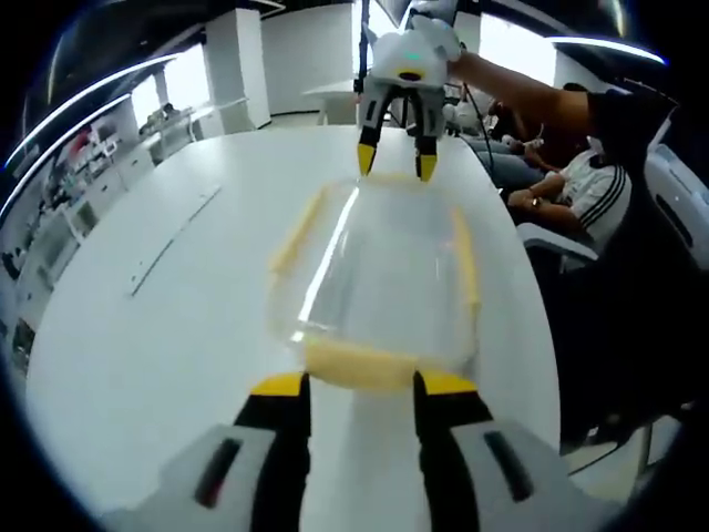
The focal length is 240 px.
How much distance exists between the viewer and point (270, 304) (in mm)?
230

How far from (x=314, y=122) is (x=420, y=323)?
4.289m

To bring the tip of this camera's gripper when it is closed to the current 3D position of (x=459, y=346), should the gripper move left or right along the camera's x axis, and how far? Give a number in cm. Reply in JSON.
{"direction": "right", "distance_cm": 9.8}

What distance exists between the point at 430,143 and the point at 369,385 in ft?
0.812

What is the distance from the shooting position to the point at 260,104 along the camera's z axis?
3.405m

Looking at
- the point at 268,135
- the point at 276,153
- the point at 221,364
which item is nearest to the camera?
the point at 221,364

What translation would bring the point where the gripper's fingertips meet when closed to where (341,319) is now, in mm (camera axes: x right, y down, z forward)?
(-14, 2, 97)

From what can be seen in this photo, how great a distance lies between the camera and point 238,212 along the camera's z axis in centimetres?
35.3

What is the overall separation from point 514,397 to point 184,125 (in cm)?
301.8

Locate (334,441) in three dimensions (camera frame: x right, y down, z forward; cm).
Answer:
(-1.9, 14.1, 14.7)

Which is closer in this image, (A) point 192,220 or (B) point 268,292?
(B) point 268,292

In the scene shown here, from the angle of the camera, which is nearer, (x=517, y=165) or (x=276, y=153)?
(x=276, y=153)

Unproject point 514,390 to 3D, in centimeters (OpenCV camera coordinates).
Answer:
(15.1, 12.1, 16.3)

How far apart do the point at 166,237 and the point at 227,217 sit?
137 millimetres

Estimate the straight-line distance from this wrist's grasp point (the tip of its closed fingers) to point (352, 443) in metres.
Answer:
0.094

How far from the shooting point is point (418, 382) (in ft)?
0.339

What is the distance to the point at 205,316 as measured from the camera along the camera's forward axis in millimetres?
220

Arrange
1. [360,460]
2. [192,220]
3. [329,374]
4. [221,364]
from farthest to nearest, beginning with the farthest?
1. [192,220]
2. [221,364]
3. [360,460]
4. [329,374]

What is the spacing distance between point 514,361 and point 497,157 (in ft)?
3.848

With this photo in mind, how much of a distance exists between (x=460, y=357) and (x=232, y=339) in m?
0.225

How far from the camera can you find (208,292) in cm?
24.4

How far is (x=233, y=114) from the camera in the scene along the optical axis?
2.847 meters

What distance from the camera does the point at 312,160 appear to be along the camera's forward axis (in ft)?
1.578

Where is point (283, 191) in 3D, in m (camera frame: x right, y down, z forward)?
(-0.136, -0.133, 0.390)

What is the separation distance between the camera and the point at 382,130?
0.646 m

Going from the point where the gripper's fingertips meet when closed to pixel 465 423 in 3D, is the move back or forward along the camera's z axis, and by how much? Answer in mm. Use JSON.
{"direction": "back", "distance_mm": 61}

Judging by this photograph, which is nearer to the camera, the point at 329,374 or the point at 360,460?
the point at 329,374
